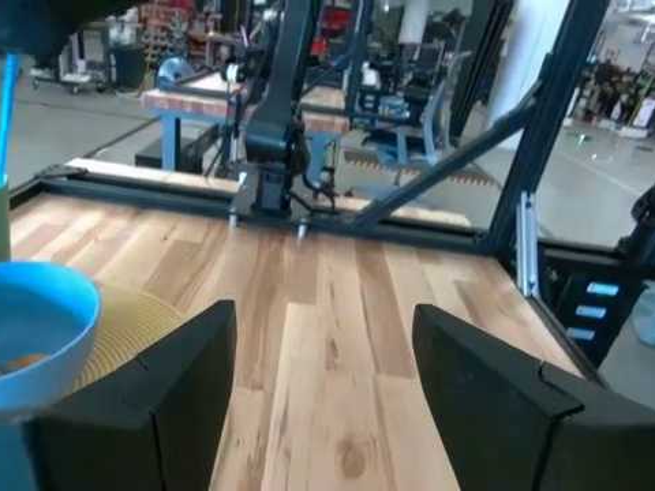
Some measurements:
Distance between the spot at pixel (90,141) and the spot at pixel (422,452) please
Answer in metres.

Straight line: 3.978 m.

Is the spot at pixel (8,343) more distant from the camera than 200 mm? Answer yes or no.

Yes

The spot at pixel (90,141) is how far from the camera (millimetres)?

3589 mm or so.

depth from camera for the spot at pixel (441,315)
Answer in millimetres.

Estimated at 100 mm.

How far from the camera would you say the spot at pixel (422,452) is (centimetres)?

36.9 cm or so.

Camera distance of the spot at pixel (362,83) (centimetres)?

Estimated at 232.7 cm.

